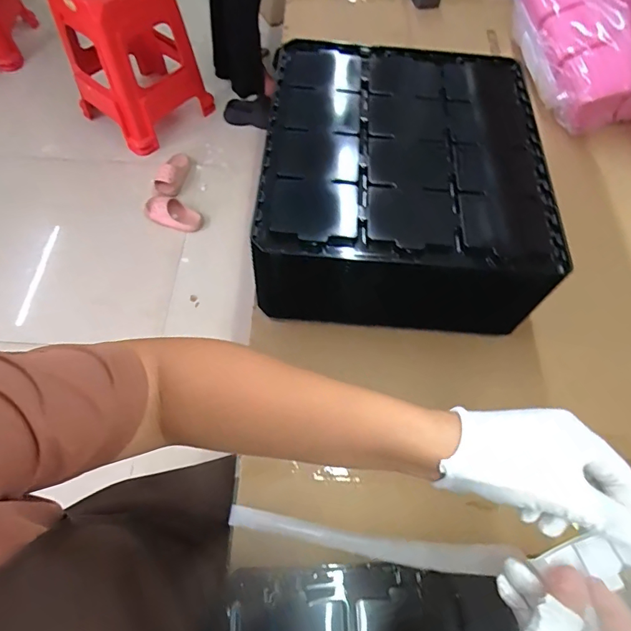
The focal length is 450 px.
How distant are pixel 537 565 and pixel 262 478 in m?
0.318

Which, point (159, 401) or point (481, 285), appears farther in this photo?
point (481, 285)

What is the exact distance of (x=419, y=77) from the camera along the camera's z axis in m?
0.618

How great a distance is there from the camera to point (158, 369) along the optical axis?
34.1cm

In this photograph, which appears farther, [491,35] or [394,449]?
[491,35]

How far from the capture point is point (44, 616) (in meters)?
0.239

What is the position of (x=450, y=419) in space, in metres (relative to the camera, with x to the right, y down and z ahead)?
(0.084, 0.065, 0.282)

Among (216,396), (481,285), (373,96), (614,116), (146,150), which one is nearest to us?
(216,396)

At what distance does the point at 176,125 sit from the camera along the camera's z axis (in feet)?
5.556

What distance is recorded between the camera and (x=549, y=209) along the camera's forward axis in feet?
1.733

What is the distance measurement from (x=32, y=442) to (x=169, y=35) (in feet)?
5.205

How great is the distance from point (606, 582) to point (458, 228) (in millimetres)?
346

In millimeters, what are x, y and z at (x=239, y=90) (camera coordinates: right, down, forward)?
(-286, -841, 1694)

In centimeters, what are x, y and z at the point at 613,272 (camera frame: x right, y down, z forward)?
(43.6, -6.2, 66.1)

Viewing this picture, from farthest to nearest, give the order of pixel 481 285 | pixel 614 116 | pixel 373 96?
pixel 614 116
pixel 373 96
pixel 481 285

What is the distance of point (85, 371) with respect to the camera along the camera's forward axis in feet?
0.985

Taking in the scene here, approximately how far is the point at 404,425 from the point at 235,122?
1.690 m

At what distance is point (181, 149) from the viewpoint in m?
1.683

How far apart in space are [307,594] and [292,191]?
1.345 feet

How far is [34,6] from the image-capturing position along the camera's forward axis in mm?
1893

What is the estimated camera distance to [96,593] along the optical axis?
0.936ft

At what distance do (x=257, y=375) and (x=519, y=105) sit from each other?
21.11 inches

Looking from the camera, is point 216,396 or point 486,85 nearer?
point 216,396
